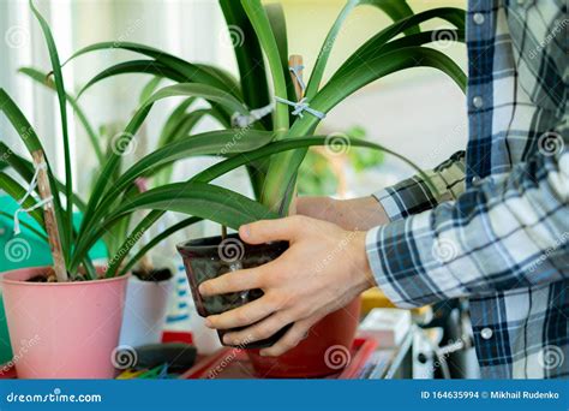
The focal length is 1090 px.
The black plastic pot @ (222, 263) is roughly 0.5 feet across.
As far as I can tell, the shirt cuff @ (379, 270) is 4.0 feet from the camera.
